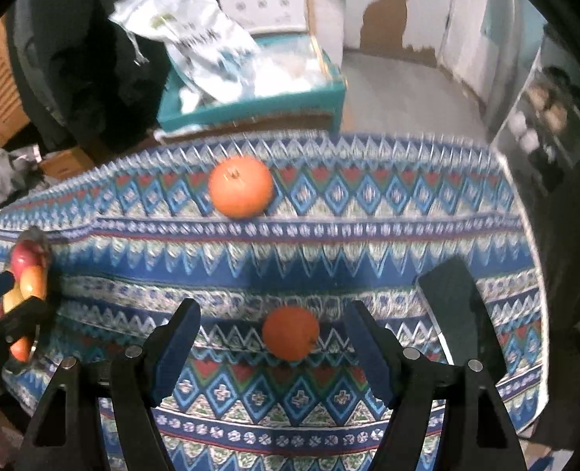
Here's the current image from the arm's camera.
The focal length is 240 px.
(1) Tell me: the surface at (91, 234) or the surface at (425, 124), which is nearer the camera?
Solution: surface at (91, 234)
(2) Tell me: the surface at (392, 128) or the surface at (432, 336), which is nearer the camera?
Solution: surface at (432, 336)
(3) Tell me: the surface at (191, 291) or the surface at (180, 351), which is nearer the camera?
Solution: surface at (180, 351)
(4) is the surface at (213, 215) closer than 40 cm to the camera
(Y/N)
Solution: Y
(5) What is the Euclidean distance between the surface at (191, 291) and the surface at (180, 351) in centimetres? Round it. Leave out the unit.
Solution: 16
(6) In three-dimensional space, how far apart are the surface at (91, 234) and the surface at (392, 128) in centimetres? Round it. Leave out the unit.
Solution: 99
